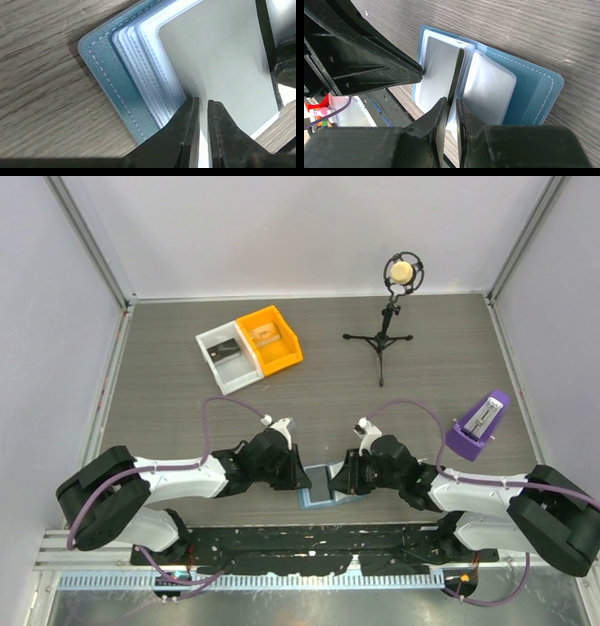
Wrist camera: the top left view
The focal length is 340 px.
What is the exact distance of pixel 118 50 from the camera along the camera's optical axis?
0.130 meters

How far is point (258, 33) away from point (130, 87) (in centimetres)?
6.6

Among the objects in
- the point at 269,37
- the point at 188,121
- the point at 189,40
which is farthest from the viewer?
the point at 269,37

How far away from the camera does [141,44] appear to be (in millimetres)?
131

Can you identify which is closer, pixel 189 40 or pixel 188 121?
pixel 188 121

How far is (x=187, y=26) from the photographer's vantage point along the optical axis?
135mm

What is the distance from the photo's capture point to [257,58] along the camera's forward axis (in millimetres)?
159

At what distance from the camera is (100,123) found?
148mm

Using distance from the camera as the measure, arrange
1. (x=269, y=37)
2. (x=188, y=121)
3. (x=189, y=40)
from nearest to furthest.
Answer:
(x=188, y=121) < (x=189, y=40) < (x=269, y=37)

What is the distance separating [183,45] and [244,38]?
0.106ft

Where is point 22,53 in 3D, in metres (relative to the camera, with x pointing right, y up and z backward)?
(-0.042, 0.011, -0.123)

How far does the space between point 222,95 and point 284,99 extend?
48mm

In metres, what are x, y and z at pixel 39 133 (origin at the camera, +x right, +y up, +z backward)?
(-0.040, -0.019, -0.137)

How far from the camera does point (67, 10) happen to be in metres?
0.125

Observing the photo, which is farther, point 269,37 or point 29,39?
point 269,37

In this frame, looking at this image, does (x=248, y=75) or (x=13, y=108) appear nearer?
(x=13, y=108)

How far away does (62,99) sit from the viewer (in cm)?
13.6

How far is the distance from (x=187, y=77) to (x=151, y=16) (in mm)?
33

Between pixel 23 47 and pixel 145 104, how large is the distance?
0.169 feet

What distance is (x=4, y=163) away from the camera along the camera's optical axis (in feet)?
0.123

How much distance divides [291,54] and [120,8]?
0.286ft

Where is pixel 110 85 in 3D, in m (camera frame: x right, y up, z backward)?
(-0.014, 0.000, -0.136)

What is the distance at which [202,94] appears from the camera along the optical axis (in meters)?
0.152
